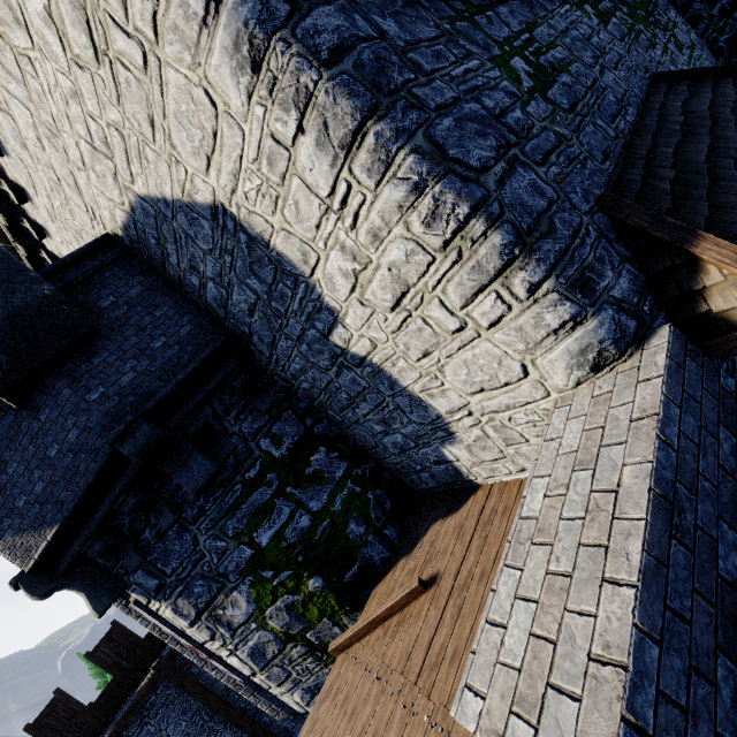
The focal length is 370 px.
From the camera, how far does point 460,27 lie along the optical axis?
3.61 m

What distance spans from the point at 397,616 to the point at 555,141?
588 cm

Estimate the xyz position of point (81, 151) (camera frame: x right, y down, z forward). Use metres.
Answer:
(-3.68, -2.78, 4.72)

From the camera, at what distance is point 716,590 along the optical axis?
2.03 m

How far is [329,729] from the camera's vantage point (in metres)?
4.55

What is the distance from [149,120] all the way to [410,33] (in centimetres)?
263

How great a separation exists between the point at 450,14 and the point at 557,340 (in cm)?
339

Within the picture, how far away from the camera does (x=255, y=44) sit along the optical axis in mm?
2734

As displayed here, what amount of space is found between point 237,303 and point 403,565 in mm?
4726

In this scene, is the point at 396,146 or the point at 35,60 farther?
the point at 35,60

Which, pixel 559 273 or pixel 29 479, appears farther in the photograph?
pixel 29 479

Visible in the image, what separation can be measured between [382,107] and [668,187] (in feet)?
9.35

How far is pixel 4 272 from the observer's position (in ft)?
15.6

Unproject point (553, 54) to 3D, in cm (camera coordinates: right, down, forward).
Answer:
(218, -371, 436)

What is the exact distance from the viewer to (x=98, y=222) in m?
5.94

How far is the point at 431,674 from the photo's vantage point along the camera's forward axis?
385 centimetres

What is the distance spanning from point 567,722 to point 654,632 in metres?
0.58

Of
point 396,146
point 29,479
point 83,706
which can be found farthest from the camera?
point 83,706

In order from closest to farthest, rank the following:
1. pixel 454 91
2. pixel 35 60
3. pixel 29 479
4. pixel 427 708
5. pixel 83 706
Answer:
1. pixel 454 91
2. pixel 427 708
3. pixel 35 60
4. pixel 29 479
5. pixel 83 706

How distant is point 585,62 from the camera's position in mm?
4715

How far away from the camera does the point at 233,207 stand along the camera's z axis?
13.0 feet

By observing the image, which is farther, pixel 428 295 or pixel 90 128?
pixel 90 128

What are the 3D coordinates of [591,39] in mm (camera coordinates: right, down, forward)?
(3125, -4611, 5168)
